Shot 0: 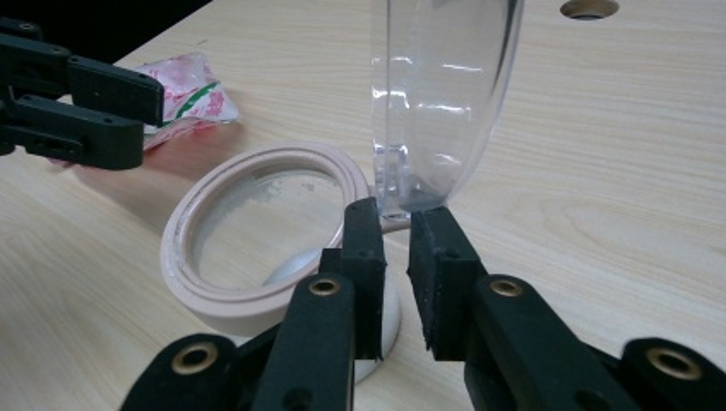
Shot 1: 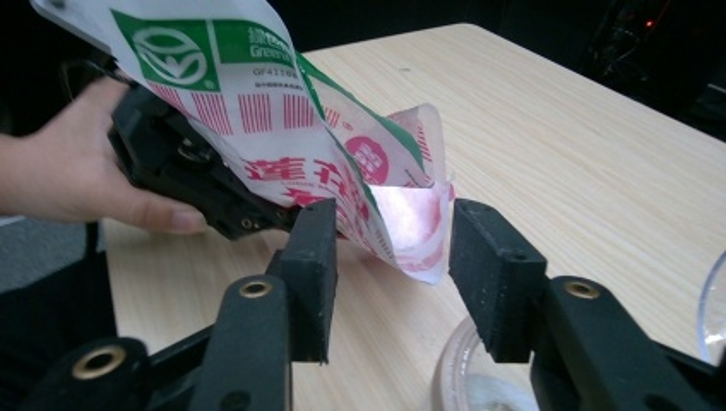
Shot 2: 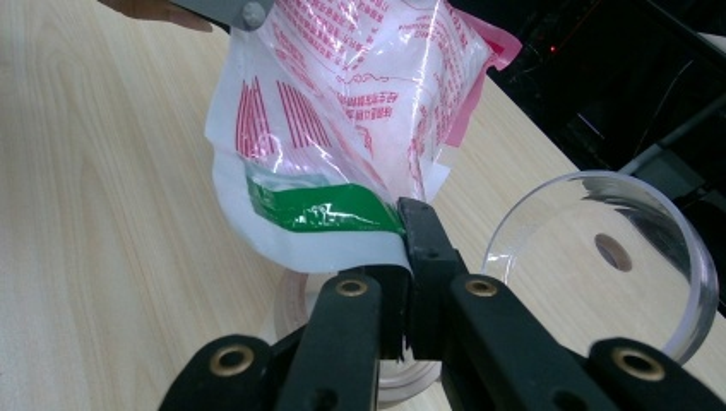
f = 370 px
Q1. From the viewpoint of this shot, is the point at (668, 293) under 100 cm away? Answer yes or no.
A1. Yes.

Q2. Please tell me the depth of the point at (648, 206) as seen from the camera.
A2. About 12.7 cm.

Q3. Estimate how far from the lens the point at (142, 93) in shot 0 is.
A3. About 17.4 cm.

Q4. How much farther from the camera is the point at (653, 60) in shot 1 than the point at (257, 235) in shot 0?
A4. 130.3 cm.

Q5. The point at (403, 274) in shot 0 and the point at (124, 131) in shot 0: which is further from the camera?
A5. The point at (403, 274) in shot 0.

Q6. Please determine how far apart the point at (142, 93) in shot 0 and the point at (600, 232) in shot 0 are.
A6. About 24.6 cm.

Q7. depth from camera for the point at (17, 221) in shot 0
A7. About 32.0 cm.

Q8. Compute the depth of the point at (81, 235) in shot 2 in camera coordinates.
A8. About 22.0 cm.

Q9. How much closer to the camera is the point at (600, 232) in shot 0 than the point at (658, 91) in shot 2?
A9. 131.7 cm.

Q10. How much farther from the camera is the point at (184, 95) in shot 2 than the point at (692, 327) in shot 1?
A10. 6.8 cm.

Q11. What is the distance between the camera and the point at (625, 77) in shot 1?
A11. About 165.0 cm.

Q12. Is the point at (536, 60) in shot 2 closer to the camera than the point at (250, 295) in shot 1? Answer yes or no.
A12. No.

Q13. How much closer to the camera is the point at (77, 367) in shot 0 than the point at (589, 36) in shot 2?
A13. 140.3 cm.

